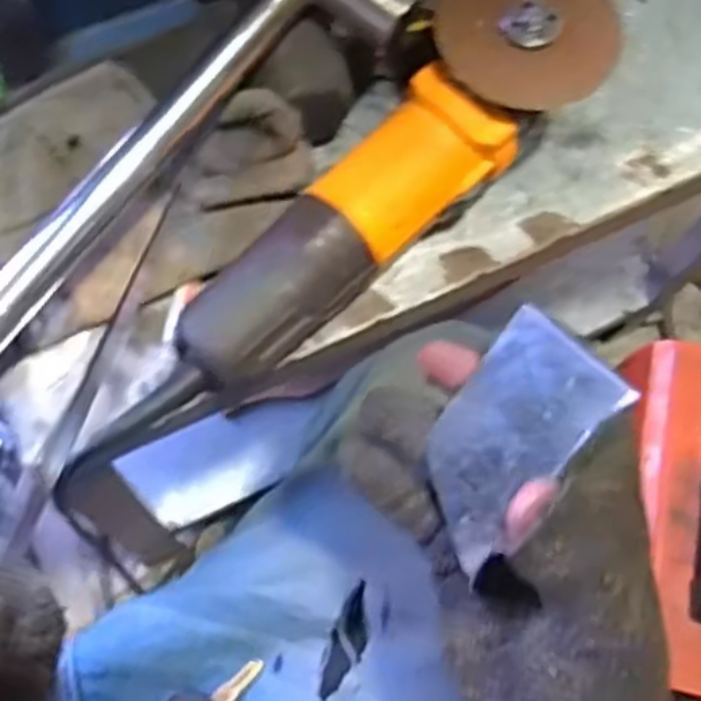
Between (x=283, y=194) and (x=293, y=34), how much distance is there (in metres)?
0.09

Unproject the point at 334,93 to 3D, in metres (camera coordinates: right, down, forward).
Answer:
(-0.009, -0.144, 0.520)

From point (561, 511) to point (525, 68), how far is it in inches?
10.72

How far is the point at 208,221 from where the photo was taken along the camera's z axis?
0.52 m

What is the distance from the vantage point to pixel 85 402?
0.50 m

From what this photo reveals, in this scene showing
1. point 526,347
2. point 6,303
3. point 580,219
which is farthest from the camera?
point 580,219

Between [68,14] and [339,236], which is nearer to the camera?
[339,236]

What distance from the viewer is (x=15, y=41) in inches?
21.81

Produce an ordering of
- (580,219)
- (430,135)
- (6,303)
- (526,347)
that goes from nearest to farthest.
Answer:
(526,347), (6,303), (430,135), (580,219)

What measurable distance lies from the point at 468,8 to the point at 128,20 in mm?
213

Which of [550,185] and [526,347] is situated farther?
[550,185]

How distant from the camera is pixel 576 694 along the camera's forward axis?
0.32 m

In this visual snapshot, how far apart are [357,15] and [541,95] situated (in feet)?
0.34

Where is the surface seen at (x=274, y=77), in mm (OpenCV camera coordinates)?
(-42, -149, 505)

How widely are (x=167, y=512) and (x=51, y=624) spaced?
24.49 inches

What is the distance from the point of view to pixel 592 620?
1.018 feet

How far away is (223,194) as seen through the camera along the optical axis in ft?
1.70

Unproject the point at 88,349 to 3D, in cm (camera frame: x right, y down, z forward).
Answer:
(-14.5, 0.0, 51.6)

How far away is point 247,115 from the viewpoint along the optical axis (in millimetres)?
506

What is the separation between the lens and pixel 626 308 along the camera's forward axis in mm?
988

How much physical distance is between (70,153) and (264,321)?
153mm

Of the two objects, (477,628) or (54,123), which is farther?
(54,123)

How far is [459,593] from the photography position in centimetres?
39.4
